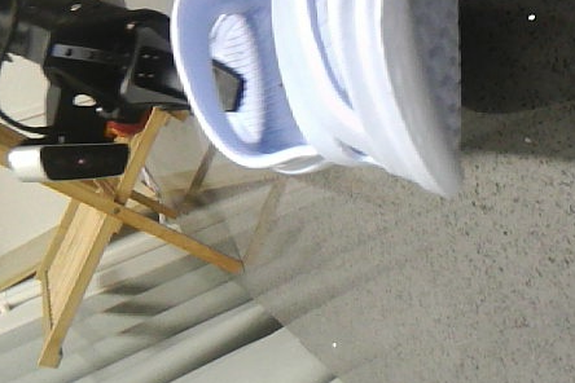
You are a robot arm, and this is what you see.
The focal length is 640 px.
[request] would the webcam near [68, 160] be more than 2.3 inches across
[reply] no
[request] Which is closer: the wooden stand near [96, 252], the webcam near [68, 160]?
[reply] webcam
